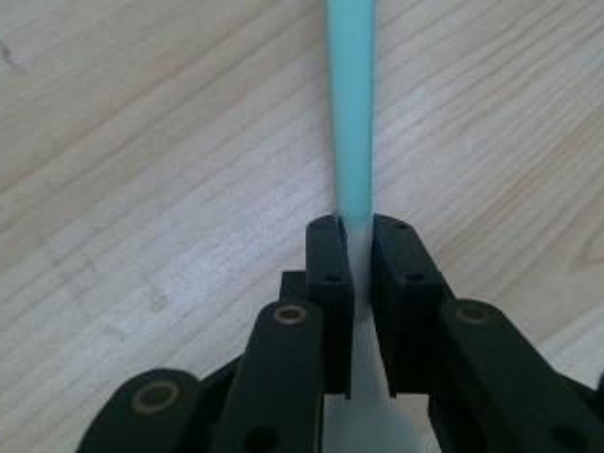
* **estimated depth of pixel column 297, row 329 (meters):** 0.068
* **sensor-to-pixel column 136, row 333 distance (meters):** 0.129
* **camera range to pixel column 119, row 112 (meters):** 0.140
